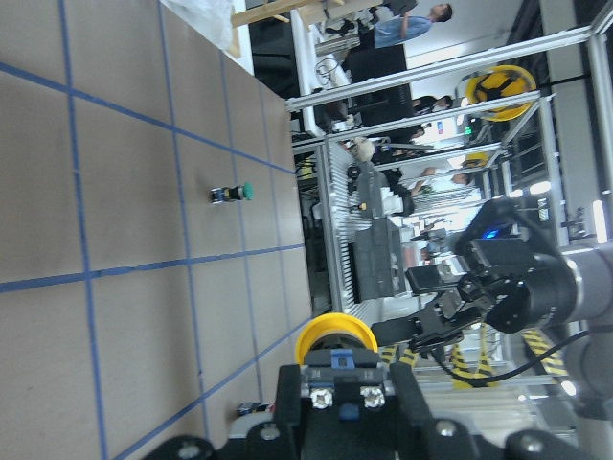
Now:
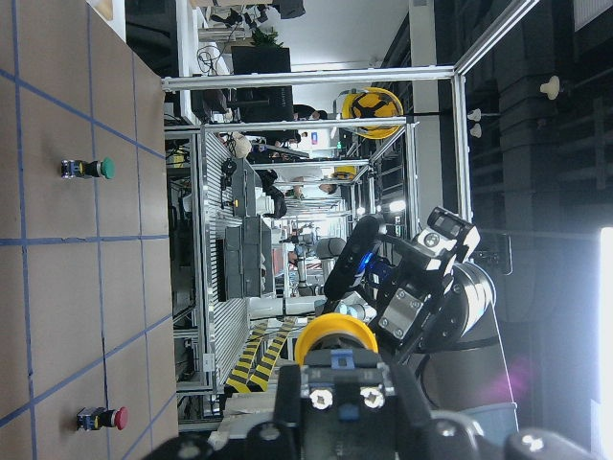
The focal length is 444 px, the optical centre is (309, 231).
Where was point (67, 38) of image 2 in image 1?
[206, 84]
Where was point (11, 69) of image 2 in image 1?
[168, 120]
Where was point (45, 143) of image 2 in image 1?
[197, 176]
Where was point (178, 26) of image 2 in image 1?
[296, 47]
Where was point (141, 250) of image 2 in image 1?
[280, 260]
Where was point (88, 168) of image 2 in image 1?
[232, 192]
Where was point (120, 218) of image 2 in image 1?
[260, 233]
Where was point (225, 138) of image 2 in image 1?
[348, 144]
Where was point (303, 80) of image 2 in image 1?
[420, 76]
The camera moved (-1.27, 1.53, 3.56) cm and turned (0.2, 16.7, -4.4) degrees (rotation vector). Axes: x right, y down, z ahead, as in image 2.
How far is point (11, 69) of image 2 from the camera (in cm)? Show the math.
Match in image 1: (168, 120)
Lens distortion: small
Corrected for the turn = (168, 120) rotated by (-0.2, -16.7, 4.4) degrees = (17, 88)
Disparity in y = 88 − 69 = 19 px
Pixels from centre = 88 − 231 = -143 px
Depth = (focal length × move down − pixels from centre × move ahead) ÷ disparity = (444 × 1.53 − (-143) × 3.56) ÷ 19 = (679.32 − (-509.08)) ÷ 19 = 1188.4 ÷ 19 = 62.5 cm
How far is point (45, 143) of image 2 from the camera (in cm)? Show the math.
Match in image 1: (197, 176)
Lens distortion: small
Corrected for the turn = (197, 176) rotated by (-0.2, -16.7, 4.4) degrees = (49, 156)
Disparity in y = 156 − 143 = 13 px
Pixels from centre = 156 − 231 = -75 px
Depth = (focal length × move down − pixels from centre × move ahead) ÷ disparity = (444 × 1.53 − (-75) × 3.56) ÷ 13 = (679.32 − (-267)) ÷ 13 = 946.32 ÷ 13 = 72.8 cm
